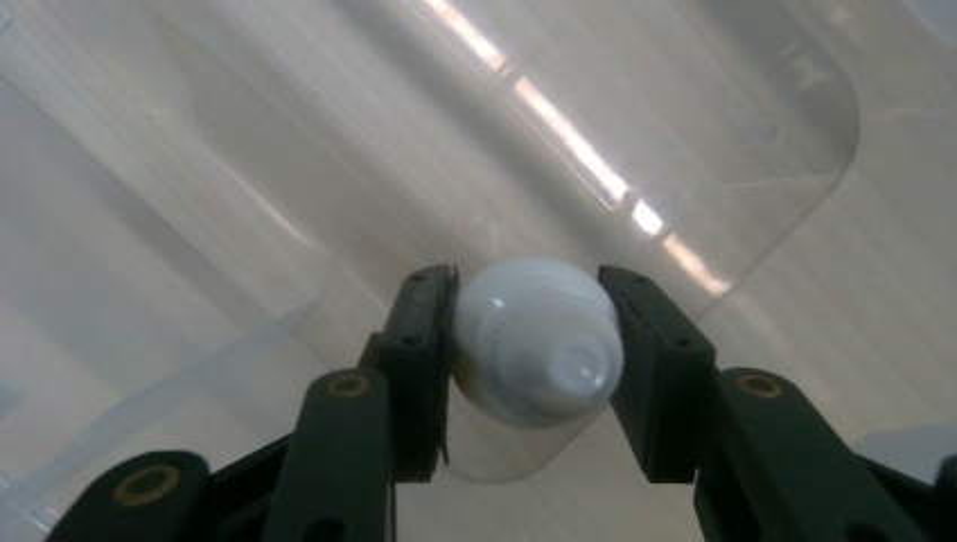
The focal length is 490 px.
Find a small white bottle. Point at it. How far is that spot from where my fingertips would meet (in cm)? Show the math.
Where the fingertips would meet: pixel (516, 299), depth ~ 11.2 cm
Small white bottle: pixel (531, 333), depth ~ 7.7 cm
Forward = object depth - fingertip depth = 7.7 - 11.2 = -3.5 cm
Right of the fingertips ~ 0.0 cm
Down from the fingertips ~ 0.3 cm
Distance = sqrt(forward**2 + right**2 + down**2) = sqrt((-3.5)**2 + 0.0**2 + 0.3**2) = 3.5 cm
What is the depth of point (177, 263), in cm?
15.8
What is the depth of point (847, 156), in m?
0.150
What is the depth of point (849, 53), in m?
0.145
